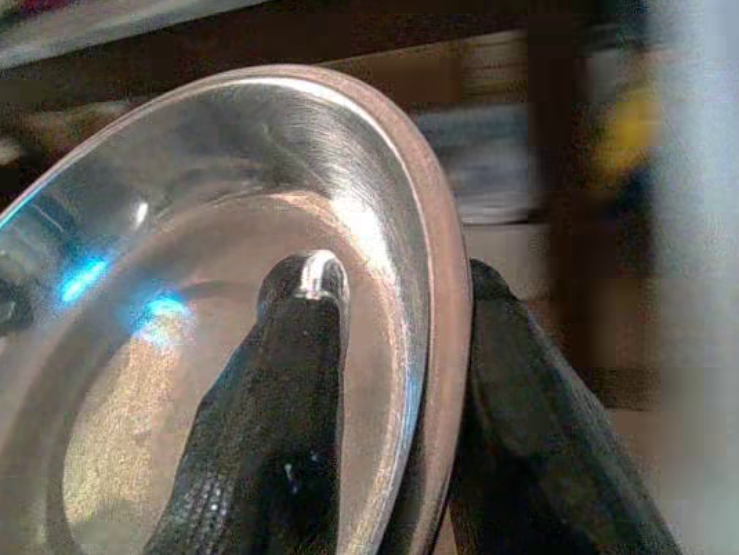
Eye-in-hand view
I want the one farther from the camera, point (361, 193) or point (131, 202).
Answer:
point (131, 202)
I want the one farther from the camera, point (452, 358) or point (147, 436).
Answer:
point (147, 436)
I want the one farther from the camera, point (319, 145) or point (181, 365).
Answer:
point (181, 365)
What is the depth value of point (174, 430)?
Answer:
149 mm
